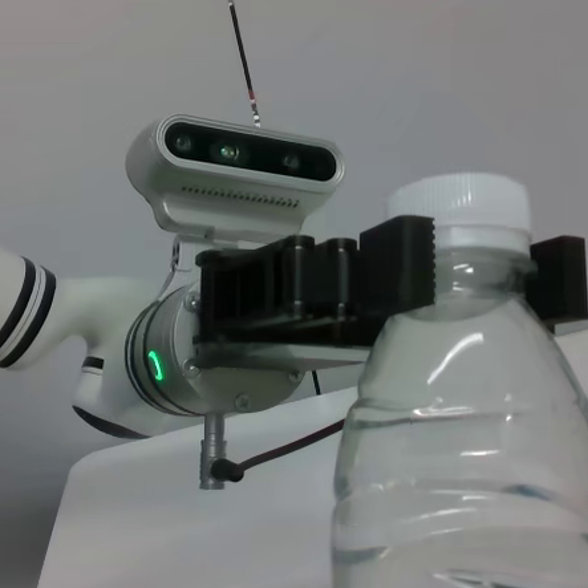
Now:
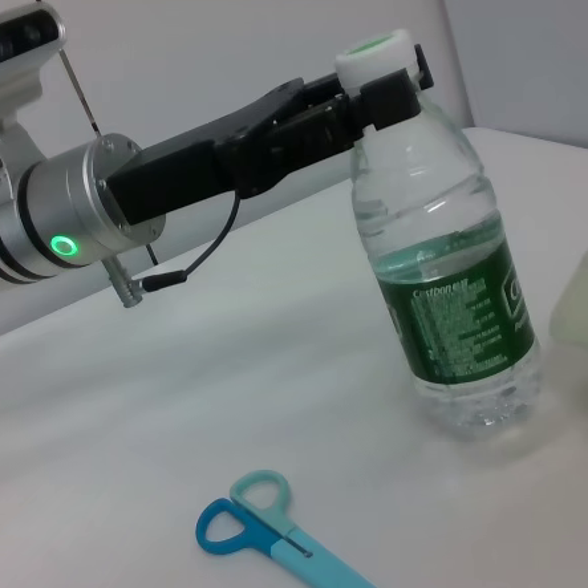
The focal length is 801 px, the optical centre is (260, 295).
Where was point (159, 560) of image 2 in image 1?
out of view
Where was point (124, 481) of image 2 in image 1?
out of view
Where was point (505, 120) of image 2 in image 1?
out of view
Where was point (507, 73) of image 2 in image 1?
out of view
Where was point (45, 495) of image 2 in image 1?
out of view
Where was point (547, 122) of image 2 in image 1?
out of view
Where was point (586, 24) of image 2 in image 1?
out of view
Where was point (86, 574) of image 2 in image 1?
out of view
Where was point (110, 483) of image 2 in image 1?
out of view
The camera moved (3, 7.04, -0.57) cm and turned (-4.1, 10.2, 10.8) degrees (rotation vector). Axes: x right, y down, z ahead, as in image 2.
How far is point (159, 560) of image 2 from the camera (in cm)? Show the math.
Match in image 1: out of view, so can't triangulate
Estimated depth ≈ 39.8 cm
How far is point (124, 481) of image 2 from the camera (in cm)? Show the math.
Match in image 1: out of view, so can't triangulate
Estimated depth ≈ 46.9 cm
